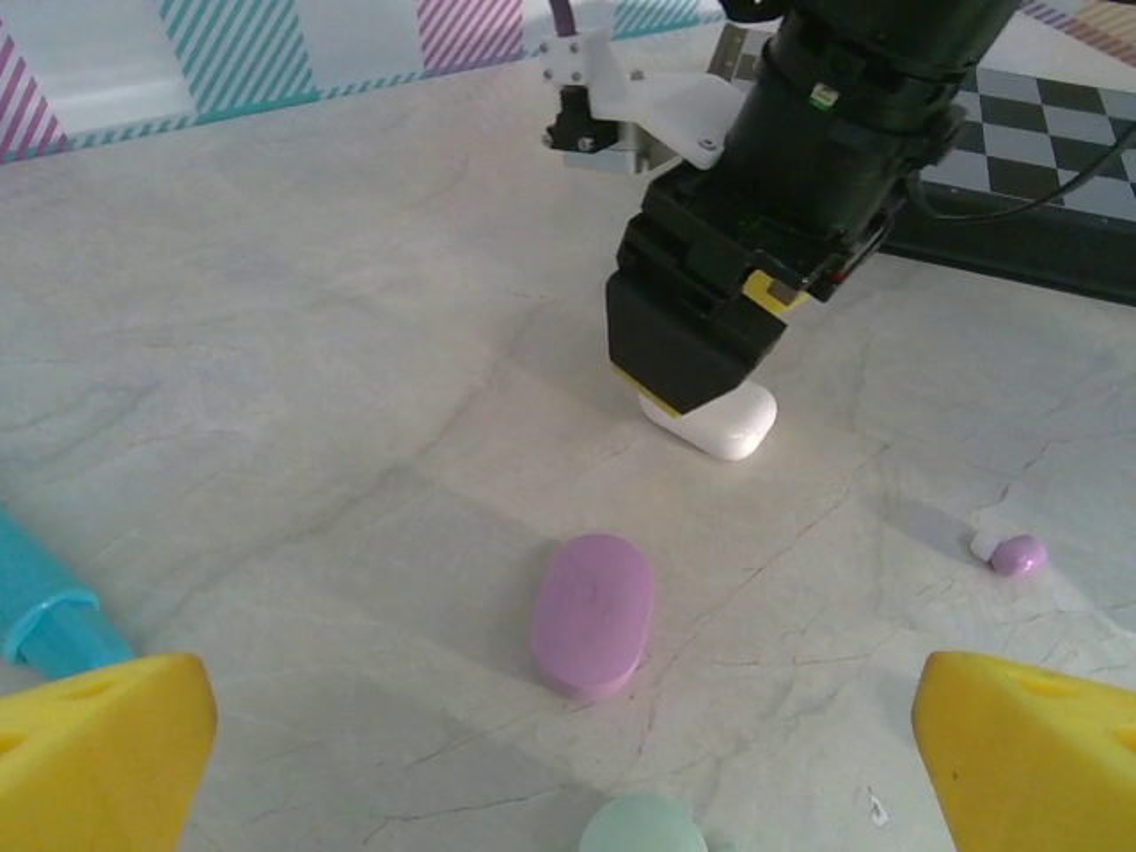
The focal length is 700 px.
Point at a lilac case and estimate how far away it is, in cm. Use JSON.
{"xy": [593, 613], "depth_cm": 24.8}
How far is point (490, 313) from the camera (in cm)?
37.6
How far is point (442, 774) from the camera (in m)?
0.24
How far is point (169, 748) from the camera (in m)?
0.09
